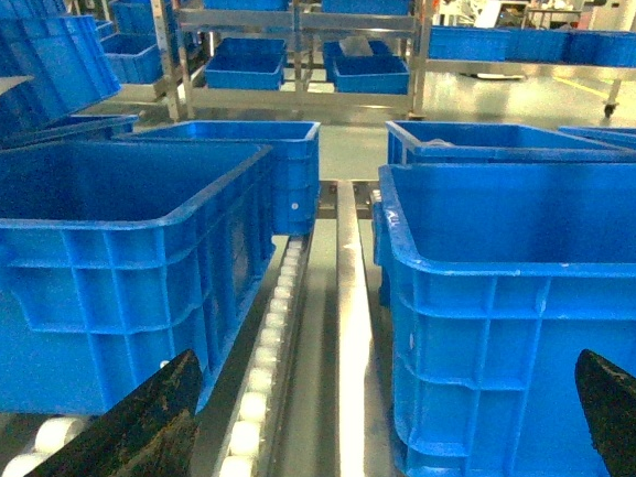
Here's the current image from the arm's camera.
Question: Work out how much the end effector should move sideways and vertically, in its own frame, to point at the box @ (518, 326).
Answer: right by 8.5 centimetres, then down by 8.5 centimetres

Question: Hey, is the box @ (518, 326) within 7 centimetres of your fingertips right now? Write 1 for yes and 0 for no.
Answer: 0

